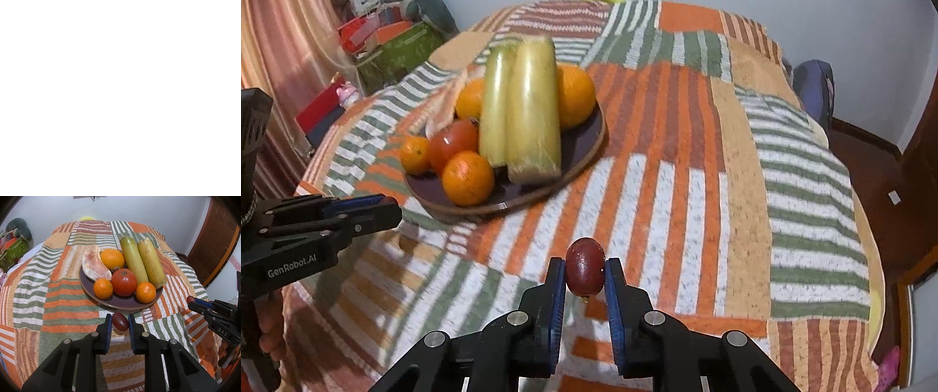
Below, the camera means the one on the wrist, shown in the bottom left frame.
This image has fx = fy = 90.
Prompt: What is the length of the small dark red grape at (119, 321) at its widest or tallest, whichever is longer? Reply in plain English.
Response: The true length of the small dark red grape at (119, 321), not its pixel size, is 2.9 cm.

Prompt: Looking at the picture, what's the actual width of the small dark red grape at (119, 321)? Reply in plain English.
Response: The small dark red grape at (119, 321) measures 1.9 cm across.

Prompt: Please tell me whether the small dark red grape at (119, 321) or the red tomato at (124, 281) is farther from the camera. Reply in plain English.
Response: As for the small dark red grape at (119, 321) and the red tomato at (124, 281), the farther away is the red tomato.

